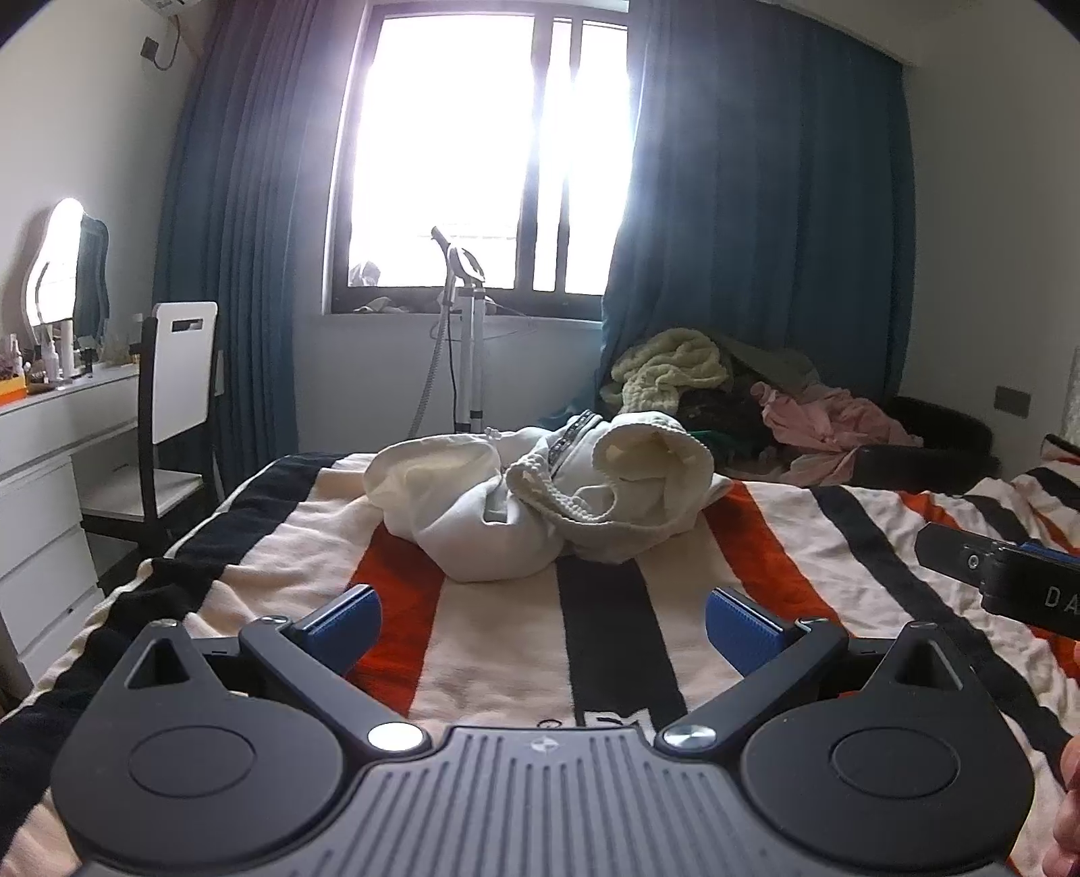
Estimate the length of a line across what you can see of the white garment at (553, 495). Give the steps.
Actual size ≈ 39.7 cm
Endpoints: (384, 519), (714, 474)
Size in the image = √((714 - 384)² + (519 - 474)²) = 333 px
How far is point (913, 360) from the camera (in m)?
1.799
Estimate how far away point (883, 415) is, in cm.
143.4
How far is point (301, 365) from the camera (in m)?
1.806
